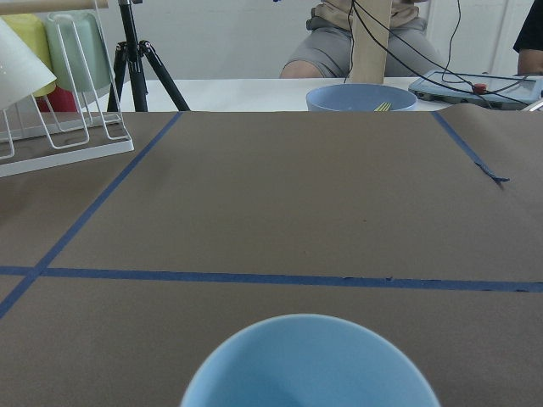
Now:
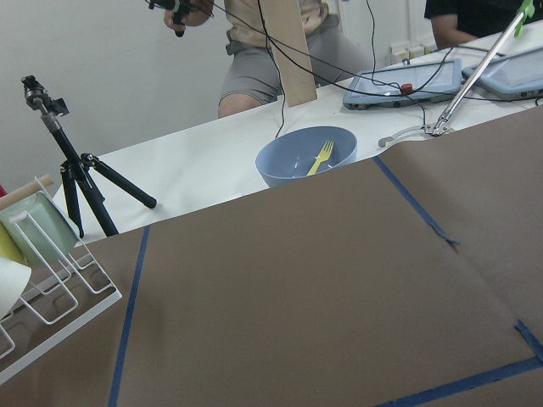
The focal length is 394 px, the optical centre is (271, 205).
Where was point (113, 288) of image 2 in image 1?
[128, 139]
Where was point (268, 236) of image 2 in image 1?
[299, 140]
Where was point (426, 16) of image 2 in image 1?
[515, 48]
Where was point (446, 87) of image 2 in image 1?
[522, 97]
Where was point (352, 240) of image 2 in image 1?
[387, 159]
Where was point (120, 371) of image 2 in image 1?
[107, 196]
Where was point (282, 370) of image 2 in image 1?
[275, 231]
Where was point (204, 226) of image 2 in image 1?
[236, 122]
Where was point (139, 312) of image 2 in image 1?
[145, 163]
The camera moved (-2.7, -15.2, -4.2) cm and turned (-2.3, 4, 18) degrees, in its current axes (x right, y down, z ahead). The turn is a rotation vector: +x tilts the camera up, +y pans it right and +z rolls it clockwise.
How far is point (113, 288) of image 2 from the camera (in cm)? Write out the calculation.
In image 1: (128, 139)
Lens distortion: small
Without the rotation = (128, 139) rotated by (2.3, -4, -18) degrees = (79, 174)
Parallax in y = 174 − 288 = -114 px
Pixels from centre = 174 − 205 = -31 px
Depth = (focal length × move down − pixels from centre × move ahead) / parallax = (394 × (-15.2) − (-31) × (-4.2)) / (-114) = (-5988.8 − 130.2) / (-114) = -6119 / (-114) = 53.7 cm
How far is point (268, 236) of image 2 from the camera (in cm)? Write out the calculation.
In image 1: (299, 140)
Lens distortion: small
Without the rotation = (299, 140) rotated by (2.3, -4, -18) degrees = (248, 123)
Parallax in y = 123 − 236 = -113 px
Pixels from centre = 123 − 205 = -82 px
Depth = (focal length × move down − pixels from centre × move ahead) / parallax = (394 × (-15.2) − (-82) × (-4.2)) / (-113) = (-5988.8 − 344.4) / (-113) = -6333.2 / (-113) = 56.0 cm
